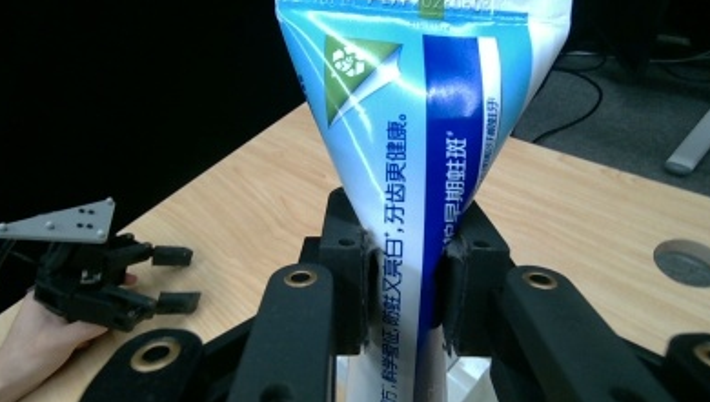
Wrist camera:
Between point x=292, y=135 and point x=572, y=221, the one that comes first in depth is point x=572, y=221.
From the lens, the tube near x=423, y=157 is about 0.075m away.
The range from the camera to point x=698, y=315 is 0.290m.
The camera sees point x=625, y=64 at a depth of 1.332m.
